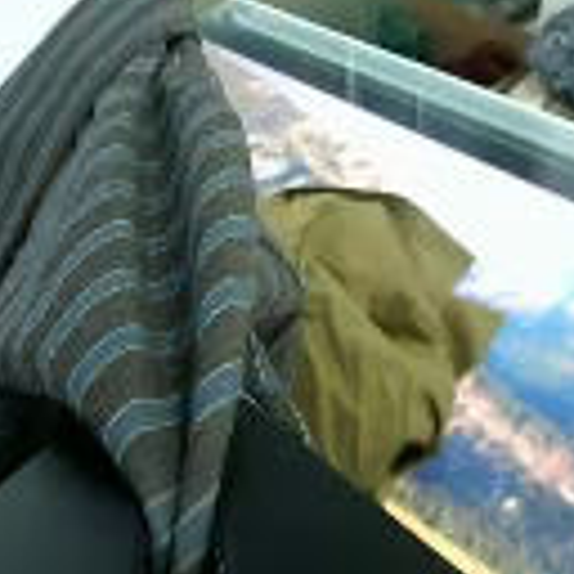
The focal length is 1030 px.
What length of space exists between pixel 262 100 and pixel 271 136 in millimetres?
89

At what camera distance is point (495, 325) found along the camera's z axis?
0.918m

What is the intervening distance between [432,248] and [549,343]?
15.7 cm

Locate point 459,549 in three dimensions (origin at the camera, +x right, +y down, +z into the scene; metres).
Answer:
(0.117, 0.180, 0.727)

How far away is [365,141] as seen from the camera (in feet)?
3.838

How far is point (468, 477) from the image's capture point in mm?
778

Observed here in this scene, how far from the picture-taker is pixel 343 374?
74.6 centimetres

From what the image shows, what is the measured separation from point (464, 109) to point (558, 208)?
0.268 m

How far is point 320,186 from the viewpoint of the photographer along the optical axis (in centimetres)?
110.0

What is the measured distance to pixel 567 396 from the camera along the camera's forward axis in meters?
0.848

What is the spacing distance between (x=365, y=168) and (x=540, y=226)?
0.646ft

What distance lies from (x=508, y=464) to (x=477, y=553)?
0.090 meters

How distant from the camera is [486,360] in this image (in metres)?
0.882

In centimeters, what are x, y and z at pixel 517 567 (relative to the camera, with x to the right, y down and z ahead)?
(15.3, 18.8, 71.5)

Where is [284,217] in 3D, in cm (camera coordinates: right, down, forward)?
(-0.2, -5.7, 85.1)

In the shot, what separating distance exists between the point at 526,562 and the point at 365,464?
123 millimetres

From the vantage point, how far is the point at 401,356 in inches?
30.93

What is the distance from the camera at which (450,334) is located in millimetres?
909
